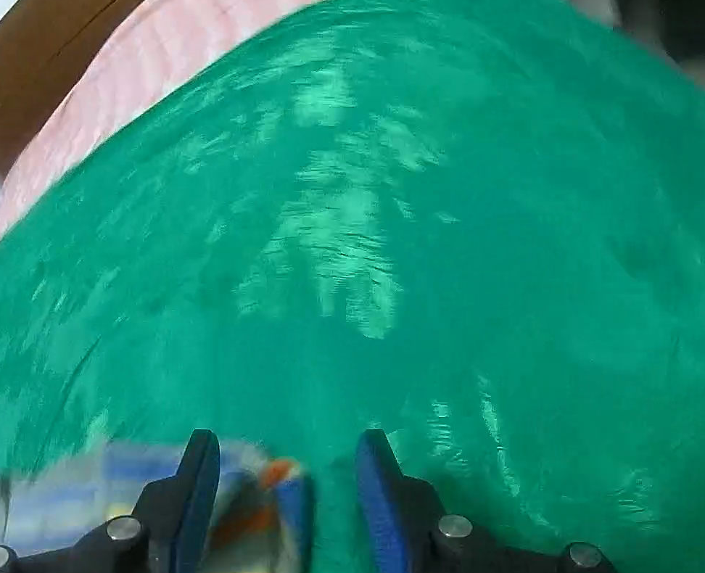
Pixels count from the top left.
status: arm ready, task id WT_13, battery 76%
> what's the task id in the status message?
WT_13
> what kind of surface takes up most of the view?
shiny green fabric
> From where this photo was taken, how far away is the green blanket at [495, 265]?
21.7 centimetres.
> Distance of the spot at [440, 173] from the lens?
27.7 centimetres.
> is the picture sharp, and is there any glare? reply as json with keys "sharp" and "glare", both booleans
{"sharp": false, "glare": true}
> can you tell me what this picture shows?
a two-fingered black gripper is over a big shiny green cloth, with a patterned piece of fabric near its left finger and a pink striped or rippled material at the upper left.
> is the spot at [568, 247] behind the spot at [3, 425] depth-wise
No.
